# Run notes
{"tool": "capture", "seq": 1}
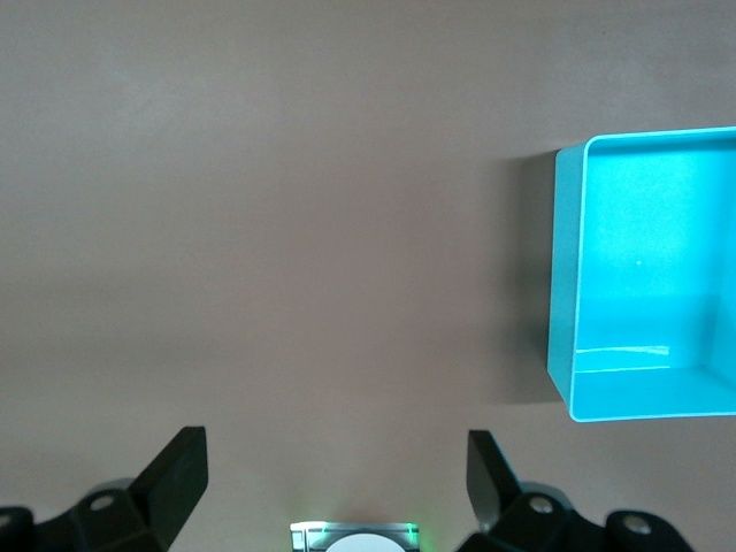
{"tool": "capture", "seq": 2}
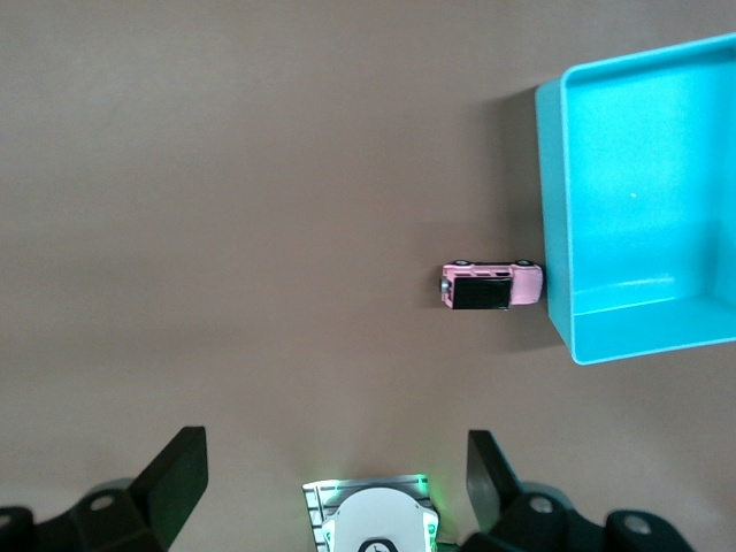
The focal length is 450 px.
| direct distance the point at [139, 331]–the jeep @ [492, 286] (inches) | 18.8 |
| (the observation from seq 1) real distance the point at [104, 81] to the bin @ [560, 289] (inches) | 23.9 |
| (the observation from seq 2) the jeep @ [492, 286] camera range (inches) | 21.5 |
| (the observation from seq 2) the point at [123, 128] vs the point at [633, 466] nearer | point at [123, 128] |
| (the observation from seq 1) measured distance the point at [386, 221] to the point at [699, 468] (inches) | 23.2 |
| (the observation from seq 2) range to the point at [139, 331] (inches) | 24.0 |
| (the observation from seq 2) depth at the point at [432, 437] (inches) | 26.6 |
